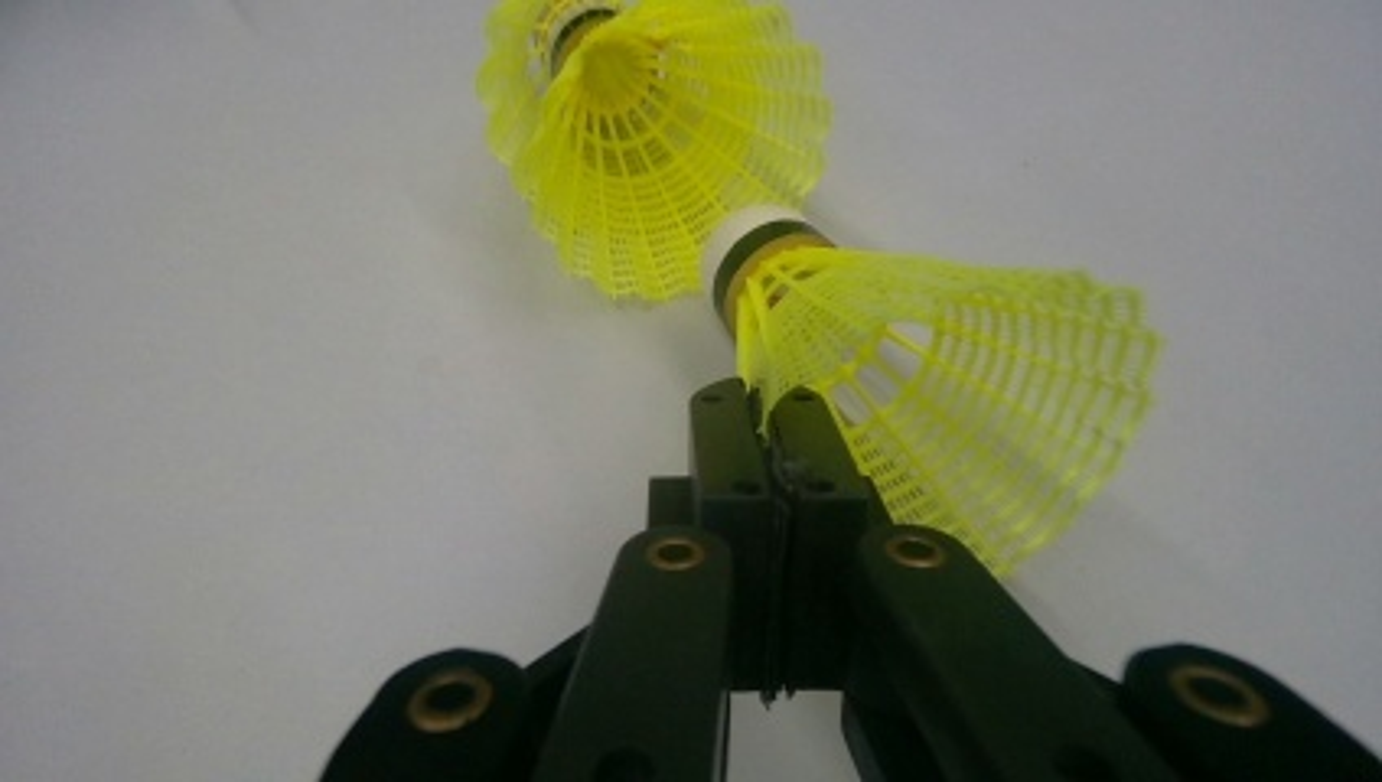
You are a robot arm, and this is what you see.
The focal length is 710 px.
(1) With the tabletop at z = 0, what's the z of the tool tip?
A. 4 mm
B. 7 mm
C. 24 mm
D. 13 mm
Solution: C.
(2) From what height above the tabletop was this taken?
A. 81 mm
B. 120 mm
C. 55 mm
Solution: B.
